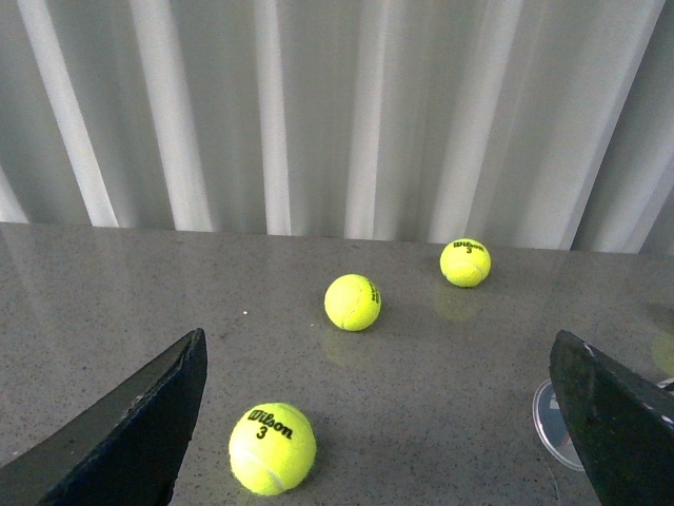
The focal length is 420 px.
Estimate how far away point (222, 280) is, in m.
0.586
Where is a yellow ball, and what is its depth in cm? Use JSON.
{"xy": [272, 442], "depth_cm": 31.2}
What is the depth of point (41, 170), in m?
0.684
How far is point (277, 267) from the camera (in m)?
0.623
